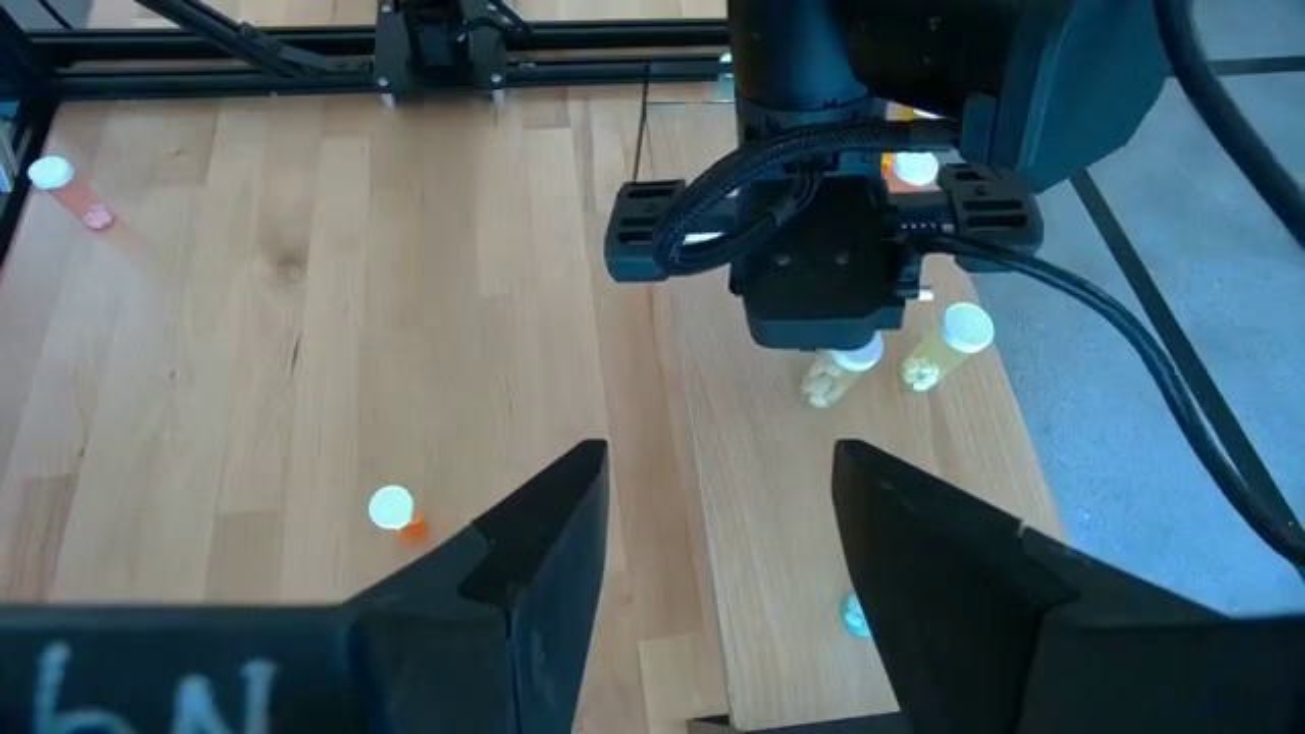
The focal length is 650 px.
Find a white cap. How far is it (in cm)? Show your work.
Location: (967, 323)
Endpoints: (943, 328), (994, 328)
Apparent size = 994 - 943 = 51 px
Physical size ≈ 2.6 cm
Depth = focal length × physical size / apparent size = 650 × 2.6 / 51 = 33.1 cm
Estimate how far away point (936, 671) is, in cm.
7.3
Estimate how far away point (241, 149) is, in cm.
60.0
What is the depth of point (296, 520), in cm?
45.7
